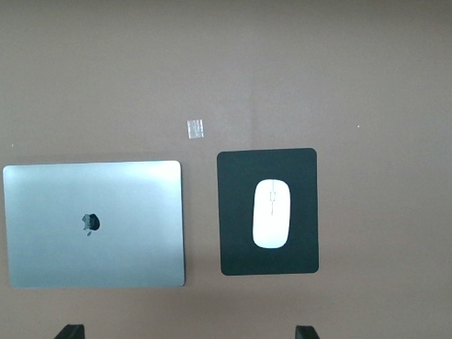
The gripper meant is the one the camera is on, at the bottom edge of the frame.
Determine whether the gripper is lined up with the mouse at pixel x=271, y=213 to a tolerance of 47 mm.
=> No
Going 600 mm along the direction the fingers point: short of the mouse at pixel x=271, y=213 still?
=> No
